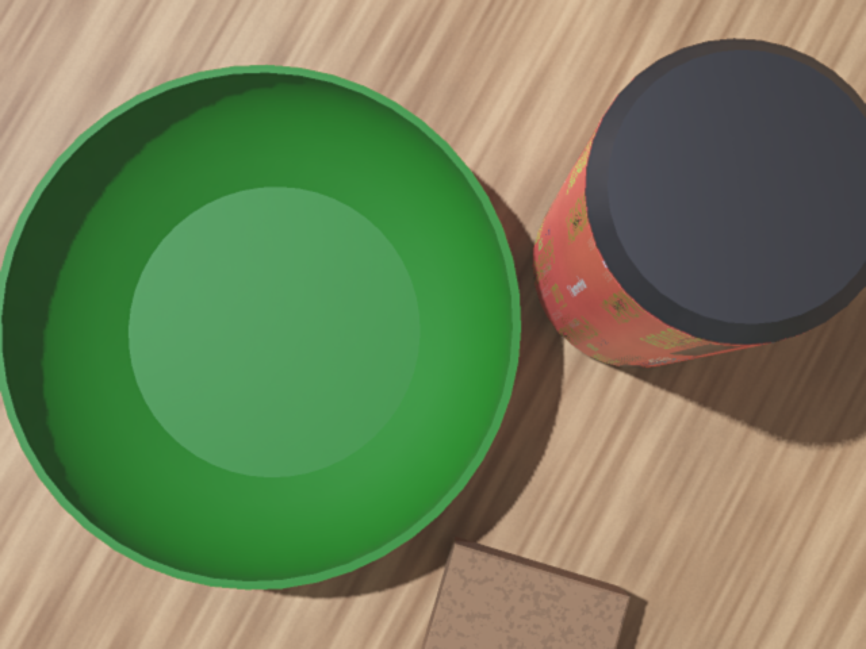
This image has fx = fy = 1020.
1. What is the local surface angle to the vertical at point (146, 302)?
Around 90 deg
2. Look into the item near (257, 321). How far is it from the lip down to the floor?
Around 32 mm
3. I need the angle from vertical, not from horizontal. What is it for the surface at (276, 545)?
Around 42 deg
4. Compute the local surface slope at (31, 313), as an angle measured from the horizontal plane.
Around 61 deg
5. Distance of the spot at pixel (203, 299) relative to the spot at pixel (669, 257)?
Around 169 mm
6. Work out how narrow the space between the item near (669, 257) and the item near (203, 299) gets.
Around 9 mm
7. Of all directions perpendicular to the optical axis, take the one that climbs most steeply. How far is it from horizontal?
Around 5 deg
